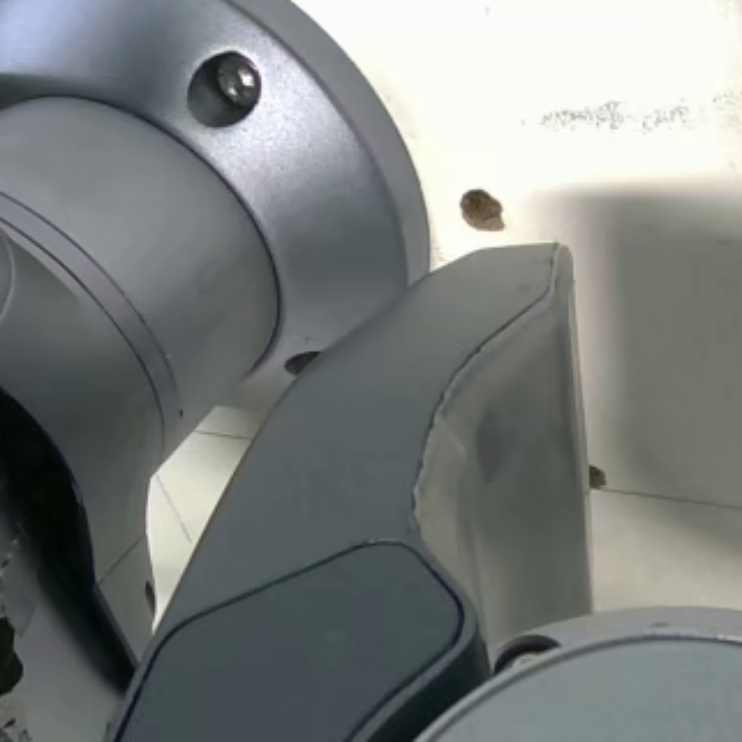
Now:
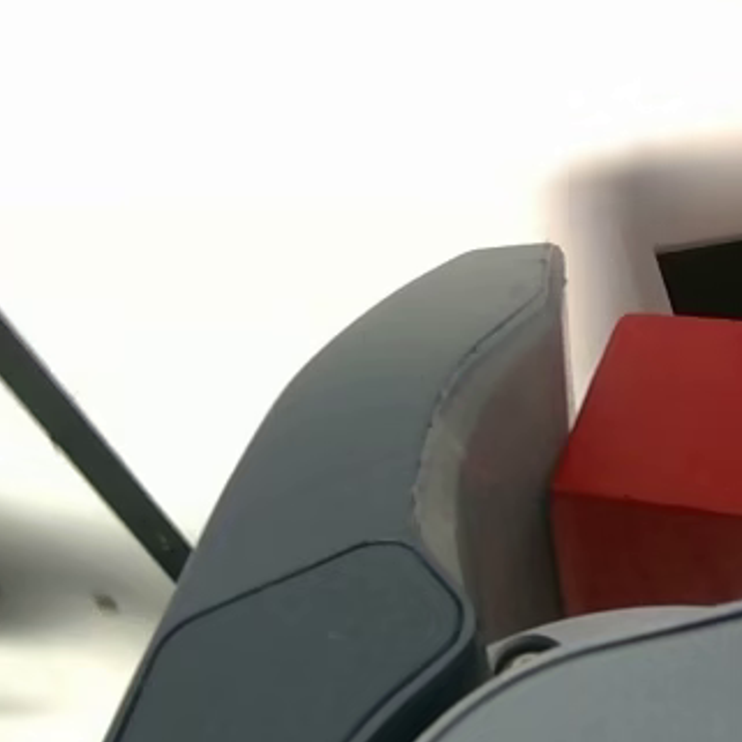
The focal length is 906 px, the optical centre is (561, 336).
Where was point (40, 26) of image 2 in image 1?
out of view
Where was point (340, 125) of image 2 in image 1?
out of view
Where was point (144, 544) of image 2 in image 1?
out of view
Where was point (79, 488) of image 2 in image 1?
[723, 286]
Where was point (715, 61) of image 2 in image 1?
out of view
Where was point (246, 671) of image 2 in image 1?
on the gripper
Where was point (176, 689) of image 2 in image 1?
on the gripper
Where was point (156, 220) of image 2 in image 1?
out of view
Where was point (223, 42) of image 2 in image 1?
out of view
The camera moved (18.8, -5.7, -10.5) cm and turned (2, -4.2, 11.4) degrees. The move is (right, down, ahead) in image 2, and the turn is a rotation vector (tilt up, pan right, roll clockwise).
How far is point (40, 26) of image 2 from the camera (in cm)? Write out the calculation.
In image 1: out of view, so can't triangulate
Depth ~ 17.5 cm
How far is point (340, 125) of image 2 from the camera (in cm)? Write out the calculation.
In image 1: out of view, so can't triangulate
Depth ~ 17.3 cm
